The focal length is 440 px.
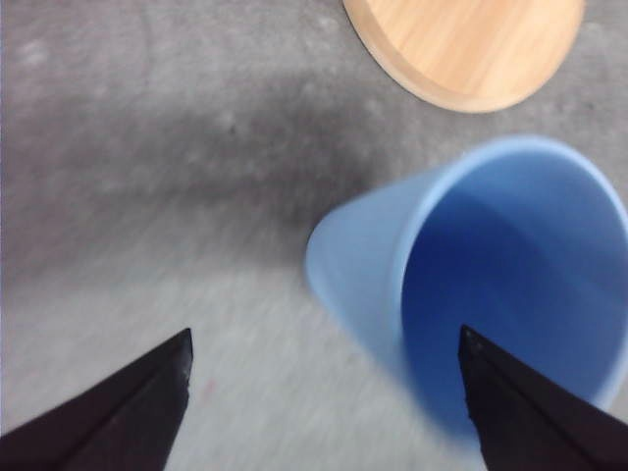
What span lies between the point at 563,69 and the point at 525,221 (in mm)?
158

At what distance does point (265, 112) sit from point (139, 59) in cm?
5.5

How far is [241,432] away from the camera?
20.5 centimetres

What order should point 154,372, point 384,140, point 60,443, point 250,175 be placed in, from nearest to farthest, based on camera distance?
point 60,443 → point 154,372 → point 250,175 → point 384,140

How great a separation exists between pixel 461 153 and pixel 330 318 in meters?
0.113

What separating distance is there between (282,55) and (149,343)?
0.141 meters

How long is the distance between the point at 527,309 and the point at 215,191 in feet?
0.442

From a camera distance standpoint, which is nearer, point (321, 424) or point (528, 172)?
point (528, 172)

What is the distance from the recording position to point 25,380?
17.5 cm

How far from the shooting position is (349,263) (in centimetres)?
14.0

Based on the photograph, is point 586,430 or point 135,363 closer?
point 586,430

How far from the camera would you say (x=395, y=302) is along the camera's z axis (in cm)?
10.4

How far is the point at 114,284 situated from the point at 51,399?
0.051 metres

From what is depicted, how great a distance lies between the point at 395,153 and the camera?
22.8 centimetres

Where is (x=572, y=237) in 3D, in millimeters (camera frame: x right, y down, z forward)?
(80, 1, 145)

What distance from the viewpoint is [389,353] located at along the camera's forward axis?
0.353ft

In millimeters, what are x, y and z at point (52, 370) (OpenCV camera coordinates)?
(-109, 54, 178)

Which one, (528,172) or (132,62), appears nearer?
(528,172)

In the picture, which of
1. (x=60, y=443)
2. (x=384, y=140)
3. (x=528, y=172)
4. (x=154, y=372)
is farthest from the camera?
(x=384, y=140)

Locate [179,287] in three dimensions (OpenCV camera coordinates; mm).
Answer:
(-64, 23, 194)

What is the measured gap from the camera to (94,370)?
7.22 inches

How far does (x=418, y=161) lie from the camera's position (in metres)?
0.233

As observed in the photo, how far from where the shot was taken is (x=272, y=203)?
20.6 centimetres
